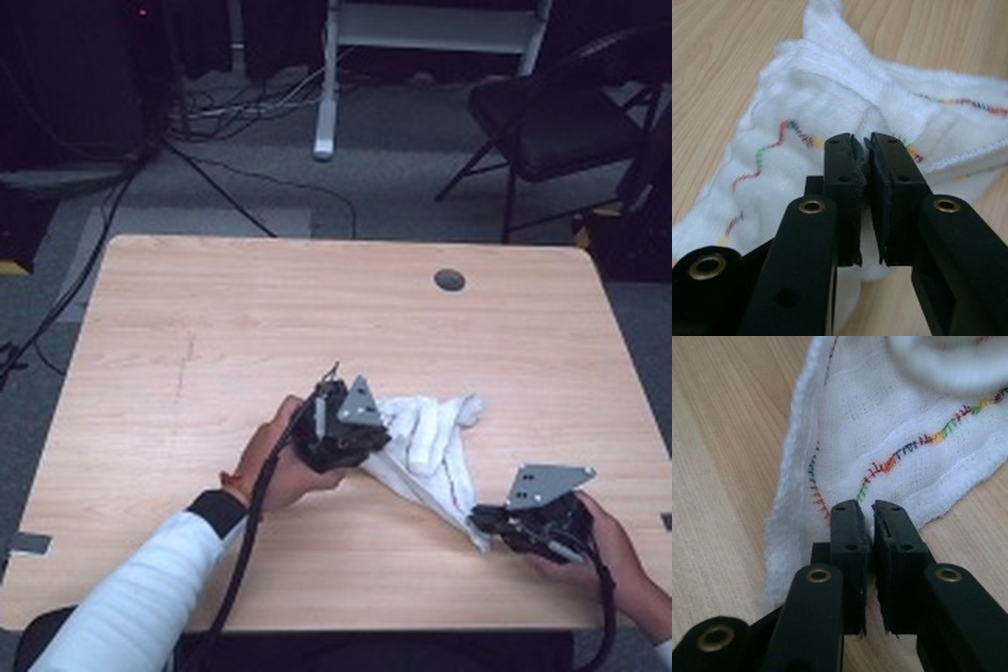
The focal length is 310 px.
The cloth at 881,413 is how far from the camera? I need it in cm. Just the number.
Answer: 13.6
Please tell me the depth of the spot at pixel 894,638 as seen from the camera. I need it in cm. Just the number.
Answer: 10.2
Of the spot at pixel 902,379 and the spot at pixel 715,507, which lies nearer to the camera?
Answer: spot at pixel 715,507
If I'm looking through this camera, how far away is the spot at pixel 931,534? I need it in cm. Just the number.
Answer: 11.8
